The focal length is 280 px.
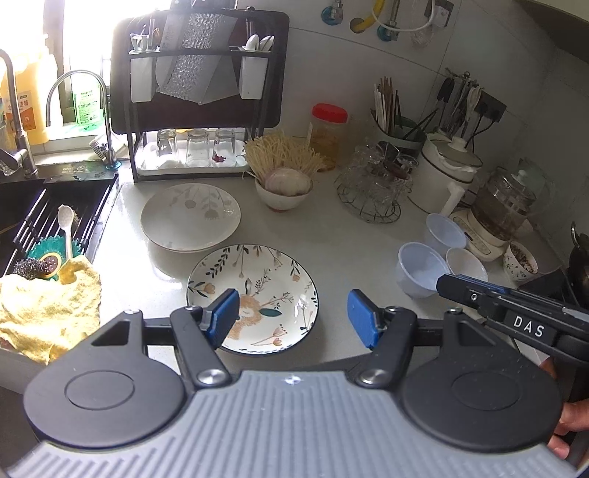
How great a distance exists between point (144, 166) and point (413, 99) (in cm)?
78.5

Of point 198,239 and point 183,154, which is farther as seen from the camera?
point 183,154

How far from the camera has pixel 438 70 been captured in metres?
0.67

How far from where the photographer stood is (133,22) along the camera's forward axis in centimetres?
33.2

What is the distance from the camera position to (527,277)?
0.53 m

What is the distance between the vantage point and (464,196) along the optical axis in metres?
0.85

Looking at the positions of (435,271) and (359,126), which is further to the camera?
(359,126)

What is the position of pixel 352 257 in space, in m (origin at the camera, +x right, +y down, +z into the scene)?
(0.112, 0.050, 0.523)

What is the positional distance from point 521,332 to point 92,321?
18.64 inches

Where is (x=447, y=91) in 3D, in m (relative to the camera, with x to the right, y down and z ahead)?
(0.463, -0.427, 0.663)

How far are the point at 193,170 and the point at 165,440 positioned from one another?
0.62 meters

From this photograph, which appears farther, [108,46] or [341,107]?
[341,107]

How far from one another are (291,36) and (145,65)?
13.92 inches

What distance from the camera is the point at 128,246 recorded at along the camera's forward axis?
1.401 ft

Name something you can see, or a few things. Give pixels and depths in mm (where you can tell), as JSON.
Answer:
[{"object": "pale leaf-patterned plate", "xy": [190, 217], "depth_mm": 509}, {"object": "sink", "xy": [44, 205]}]

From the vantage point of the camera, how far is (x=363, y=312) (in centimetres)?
11.7

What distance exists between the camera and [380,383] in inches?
2.25

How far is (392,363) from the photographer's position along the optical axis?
0.213 feet
